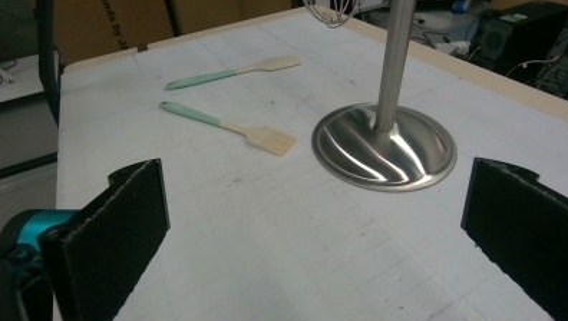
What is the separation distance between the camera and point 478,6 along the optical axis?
8.059ft

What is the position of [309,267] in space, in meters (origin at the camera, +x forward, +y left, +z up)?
(0.232, -0.018, -0.079)

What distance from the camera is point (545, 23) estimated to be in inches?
52.38

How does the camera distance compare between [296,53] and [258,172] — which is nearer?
[258,172]

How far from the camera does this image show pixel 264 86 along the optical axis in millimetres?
445

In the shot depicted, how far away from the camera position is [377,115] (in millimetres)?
320

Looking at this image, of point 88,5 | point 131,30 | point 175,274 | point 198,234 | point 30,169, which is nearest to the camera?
point 175,274

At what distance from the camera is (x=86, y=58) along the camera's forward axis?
1.686m

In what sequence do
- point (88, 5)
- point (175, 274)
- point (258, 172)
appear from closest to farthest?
point (175, 274)
point (258, 172)
point (88, 5)

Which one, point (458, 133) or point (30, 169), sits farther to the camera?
point (30, 169)

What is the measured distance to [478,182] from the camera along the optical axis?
79 millimetres

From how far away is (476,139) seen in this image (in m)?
0.327

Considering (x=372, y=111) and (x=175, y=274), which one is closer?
(x=175, y=274)

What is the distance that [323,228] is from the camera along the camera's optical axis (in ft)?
0.843

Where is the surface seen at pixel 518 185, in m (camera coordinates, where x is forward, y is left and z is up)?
(0.067, -0.051, -0.005)

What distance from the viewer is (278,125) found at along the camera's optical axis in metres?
0.370

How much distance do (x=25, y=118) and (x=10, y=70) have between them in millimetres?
602

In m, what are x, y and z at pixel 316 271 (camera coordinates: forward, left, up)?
(0.229, -0.023, -0.081)

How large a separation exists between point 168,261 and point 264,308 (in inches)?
3.38

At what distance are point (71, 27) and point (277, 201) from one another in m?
1.842

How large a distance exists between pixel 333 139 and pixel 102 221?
0.949 feet

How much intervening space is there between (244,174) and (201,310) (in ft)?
0.440

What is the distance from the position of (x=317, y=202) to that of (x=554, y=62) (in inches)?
64.12
